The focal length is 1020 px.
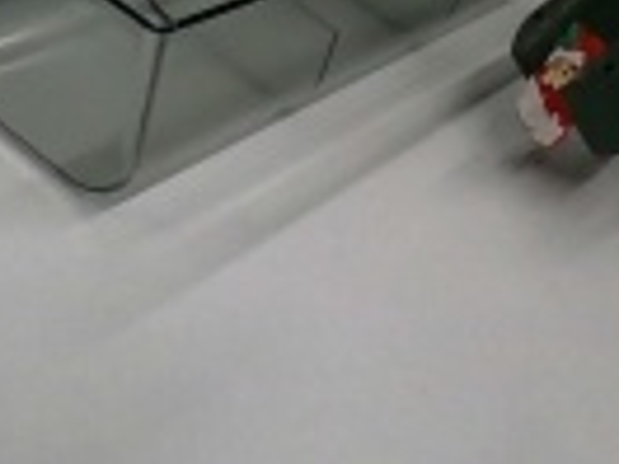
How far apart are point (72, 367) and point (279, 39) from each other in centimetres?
8.0

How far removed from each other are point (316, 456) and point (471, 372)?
0.136ft

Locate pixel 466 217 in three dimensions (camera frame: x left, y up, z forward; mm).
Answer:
(-37, 3, 237)

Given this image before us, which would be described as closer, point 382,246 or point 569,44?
point 382,246

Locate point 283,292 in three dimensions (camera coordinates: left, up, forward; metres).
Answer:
(0.005, -0.012, 0.202)

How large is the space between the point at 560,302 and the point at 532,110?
47 millimetres

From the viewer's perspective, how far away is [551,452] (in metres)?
0.19

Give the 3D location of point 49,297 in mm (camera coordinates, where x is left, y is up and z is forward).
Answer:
(47, -12, 185)

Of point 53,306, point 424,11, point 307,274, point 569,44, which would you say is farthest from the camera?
point 424,11

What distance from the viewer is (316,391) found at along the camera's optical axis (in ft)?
0.61

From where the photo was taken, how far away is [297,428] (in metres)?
0.18

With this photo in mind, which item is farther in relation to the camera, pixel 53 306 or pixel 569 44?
pixel 569 44

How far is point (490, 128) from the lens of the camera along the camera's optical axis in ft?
0.88

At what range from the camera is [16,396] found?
0.551ft

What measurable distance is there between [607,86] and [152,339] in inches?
4.50

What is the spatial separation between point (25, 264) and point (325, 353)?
2.29 inches

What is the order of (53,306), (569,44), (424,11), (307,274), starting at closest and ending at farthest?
(53,306), (307,274), (569,44), (424,11)

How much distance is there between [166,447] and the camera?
169 millimetres

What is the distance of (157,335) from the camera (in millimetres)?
186

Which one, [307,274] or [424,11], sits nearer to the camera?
[307,274]

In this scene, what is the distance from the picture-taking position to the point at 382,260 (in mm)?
218

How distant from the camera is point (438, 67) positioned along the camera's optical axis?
283 mm

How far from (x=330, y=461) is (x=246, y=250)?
0.05 metres
